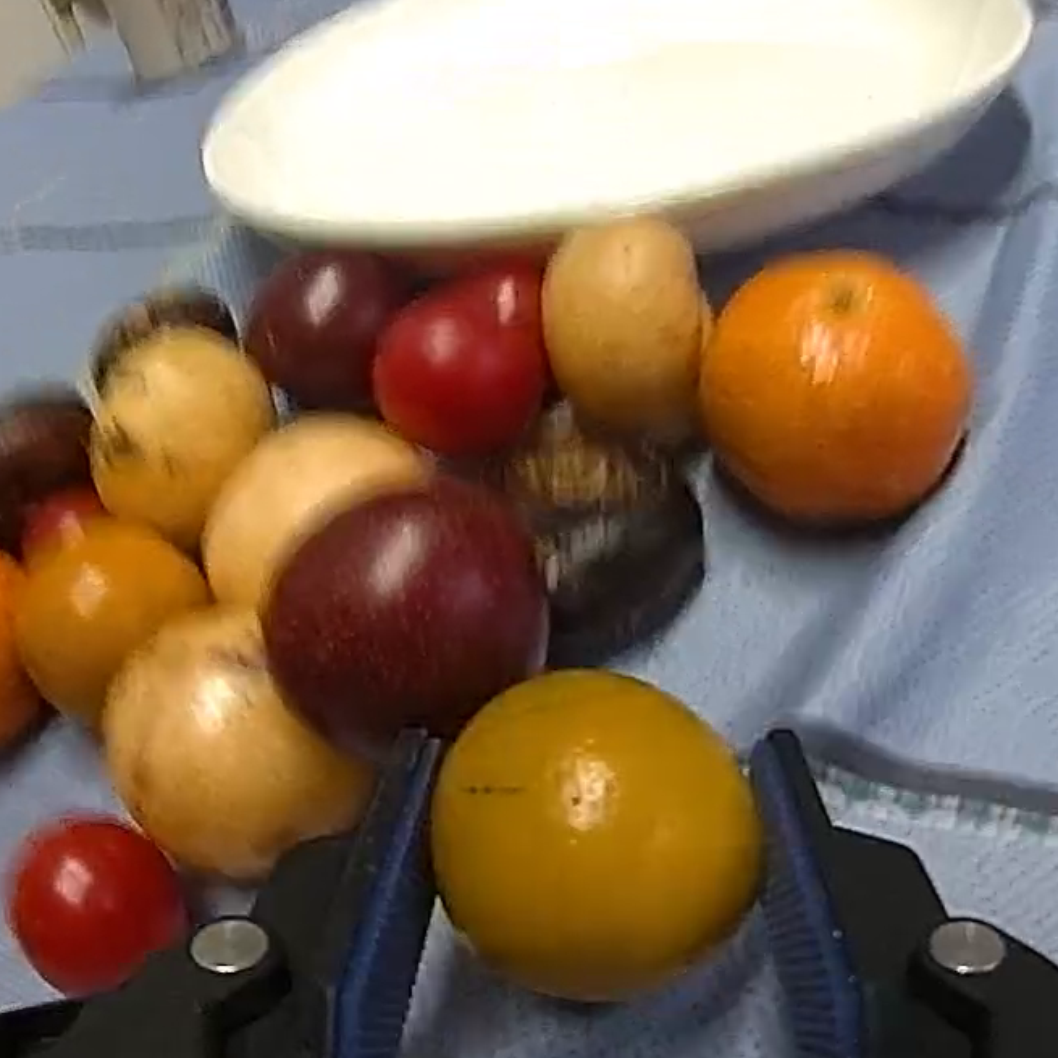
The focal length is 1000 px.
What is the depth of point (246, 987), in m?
0.070
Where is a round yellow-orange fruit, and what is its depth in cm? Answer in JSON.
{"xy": [595, 861], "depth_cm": 9.6}
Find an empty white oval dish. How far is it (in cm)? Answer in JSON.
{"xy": [609, 79], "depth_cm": 32.4}
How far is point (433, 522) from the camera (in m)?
0.130
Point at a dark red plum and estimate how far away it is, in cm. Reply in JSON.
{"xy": [401, 612], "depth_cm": 12.5}
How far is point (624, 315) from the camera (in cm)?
17.5
